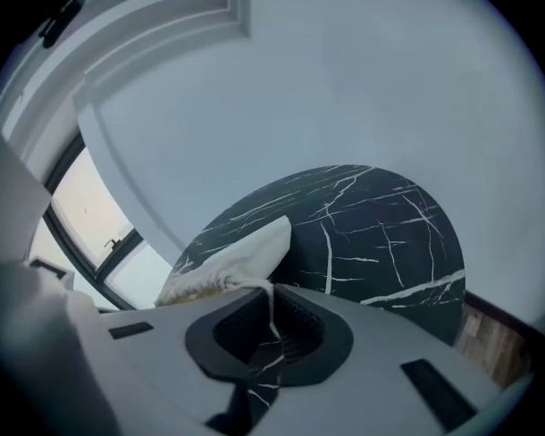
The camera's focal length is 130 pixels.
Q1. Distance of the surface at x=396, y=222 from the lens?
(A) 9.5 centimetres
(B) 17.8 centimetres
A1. B

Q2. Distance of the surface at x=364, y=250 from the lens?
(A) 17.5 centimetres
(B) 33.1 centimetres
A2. A

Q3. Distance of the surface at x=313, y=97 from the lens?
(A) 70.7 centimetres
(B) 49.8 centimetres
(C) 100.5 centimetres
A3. B

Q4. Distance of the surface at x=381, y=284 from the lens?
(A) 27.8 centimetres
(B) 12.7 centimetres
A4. B

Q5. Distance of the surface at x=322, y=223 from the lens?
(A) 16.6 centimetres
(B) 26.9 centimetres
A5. B

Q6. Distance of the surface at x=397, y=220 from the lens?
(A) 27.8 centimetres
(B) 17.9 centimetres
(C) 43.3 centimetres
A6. B

